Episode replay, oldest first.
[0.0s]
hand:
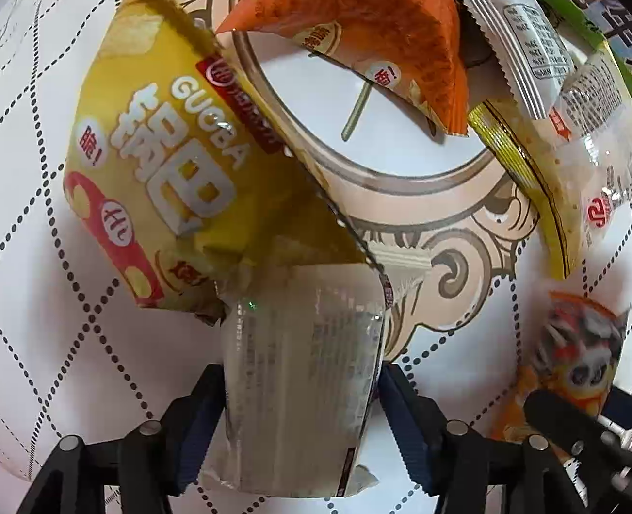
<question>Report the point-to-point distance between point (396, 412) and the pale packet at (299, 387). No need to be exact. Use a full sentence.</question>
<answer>The 3D distance between point (396, 412) and the pale packet at (299, 387) comes to 3 cm.</answer>
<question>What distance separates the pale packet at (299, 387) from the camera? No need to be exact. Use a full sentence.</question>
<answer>Measured from the camera, the pale packet at (299, 387) is 8 cm away.</answer>
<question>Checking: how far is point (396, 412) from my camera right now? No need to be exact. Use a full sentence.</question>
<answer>From where the picture was taken, point (396, 412) is about 8 cm away.</answer>
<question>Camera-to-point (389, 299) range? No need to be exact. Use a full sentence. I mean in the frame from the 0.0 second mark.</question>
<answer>Measured from the camera, point (389, 299) is 8 cm away.</answer>
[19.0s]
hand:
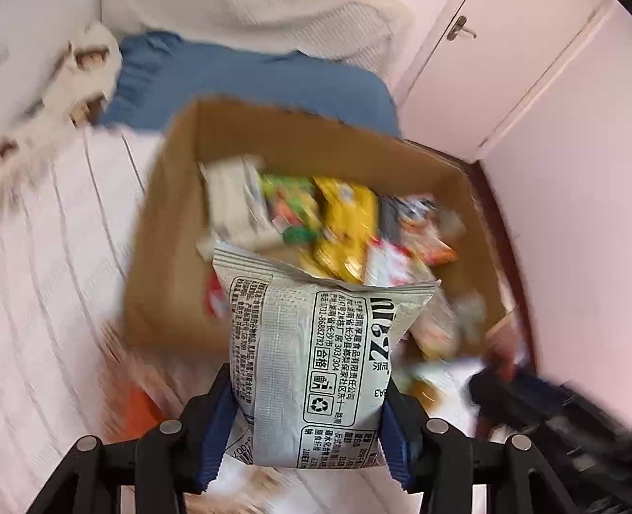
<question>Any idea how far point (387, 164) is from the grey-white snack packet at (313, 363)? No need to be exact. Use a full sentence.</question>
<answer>The vector from point (387, 164) to the grey-white snack packet at (313, 363) has a length of 30 cm.</answer>
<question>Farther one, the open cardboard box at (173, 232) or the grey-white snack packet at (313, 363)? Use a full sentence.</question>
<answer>Seen from the camera, of the open cardboard box at (173, 232) and the grey-white snack packet at (313, 363) the further one is the open cardboard box.</answer>
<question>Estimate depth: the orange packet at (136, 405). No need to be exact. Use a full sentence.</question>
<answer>Measured from the camera, the orange packet at (136, 405) is 22 cm away.</answer>
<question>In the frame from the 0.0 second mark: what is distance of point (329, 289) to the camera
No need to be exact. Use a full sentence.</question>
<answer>Point (329, 289) sits 8 cm from the camera.</answer>
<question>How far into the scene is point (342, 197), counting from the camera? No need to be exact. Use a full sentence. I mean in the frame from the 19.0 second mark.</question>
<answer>Measured from the camera, point (342, 197) is 35 cm away.</answer>
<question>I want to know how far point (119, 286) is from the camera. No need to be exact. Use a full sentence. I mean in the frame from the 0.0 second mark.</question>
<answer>From the lens, point (119, 286) is about 10 cm away.</answer>
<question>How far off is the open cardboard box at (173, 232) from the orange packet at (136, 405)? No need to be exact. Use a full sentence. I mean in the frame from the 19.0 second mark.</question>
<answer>The distance of the orange packet at (136, 405) from the open cardboard box at (173, 232) is about 17 cm.</answer>
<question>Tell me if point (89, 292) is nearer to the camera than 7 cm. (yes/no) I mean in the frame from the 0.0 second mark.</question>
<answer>No</answer>
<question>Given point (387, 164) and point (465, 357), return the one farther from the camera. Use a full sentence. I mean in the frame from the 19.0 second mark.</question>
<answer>Between point (387, 164) and point (465, 357), the greater distance from the camera belongs to point (387, 164).</answer>
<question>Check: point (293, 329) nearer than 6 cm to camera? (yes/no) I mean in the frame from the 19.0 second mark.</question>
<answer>No</answer>
